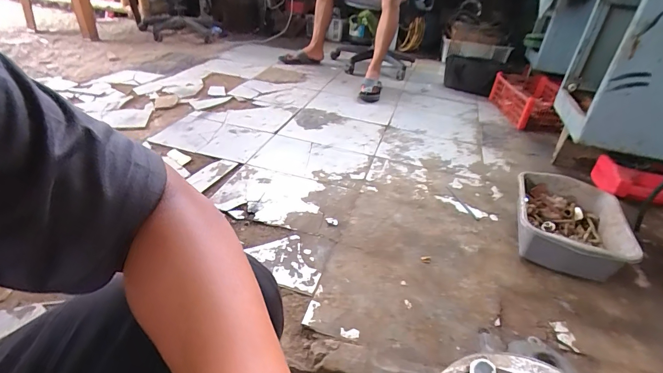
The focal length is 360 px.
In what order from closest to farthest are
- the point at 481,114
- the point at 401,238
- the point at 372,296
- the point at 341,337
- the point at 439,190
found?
the point at 341,337, the point at 372,296, the point at 401,238, the point at 439,190, the point at 481,114

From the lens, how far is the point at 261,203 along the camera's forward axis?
1008 millimetres

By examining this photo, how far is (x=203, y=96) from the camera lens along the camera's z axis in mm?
1436

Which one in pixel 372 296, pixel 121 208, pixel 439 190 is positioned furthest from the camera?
pixel 439 190

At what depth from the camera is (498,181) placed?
1154 mm

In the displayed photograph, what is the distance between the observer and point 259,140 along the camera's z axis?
1243 mm

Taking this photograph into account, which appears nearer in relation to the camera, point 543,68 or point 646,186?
point 646,186

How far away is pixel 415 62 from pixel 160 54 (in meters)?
1.22

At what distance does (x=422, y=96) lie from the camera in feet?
5.22

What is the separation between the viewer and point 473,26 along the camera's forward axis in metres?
1.52

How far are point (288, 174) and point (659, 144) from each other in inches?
39.95

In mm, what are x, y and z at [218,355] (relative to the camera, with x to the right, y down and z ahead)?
(-64, 96, 206)

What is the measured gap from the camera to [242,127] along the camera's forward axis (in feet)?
4.25

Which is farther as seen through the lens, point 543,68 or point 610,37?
point 543,68

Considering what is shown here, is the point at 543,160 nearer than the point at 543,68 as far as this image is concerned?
Yes

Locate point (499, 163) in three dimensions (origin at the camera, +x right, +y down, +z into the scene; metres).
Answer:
(0.565, -0.078, 1.218)

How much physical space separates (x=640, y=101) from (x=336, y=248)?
2.737 feet

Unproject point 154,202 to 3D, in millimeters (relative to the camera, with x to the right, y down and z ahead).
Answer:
(-120, 11, 246)

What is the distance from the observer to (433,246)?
93.0cm

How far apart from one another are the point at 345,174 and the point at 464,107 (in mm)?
708

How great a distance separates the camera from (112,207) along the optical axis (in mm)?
225

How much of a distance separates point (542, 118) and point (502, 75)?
24.1cm

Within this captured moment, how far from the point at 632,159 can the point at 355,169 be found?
0.79 meters
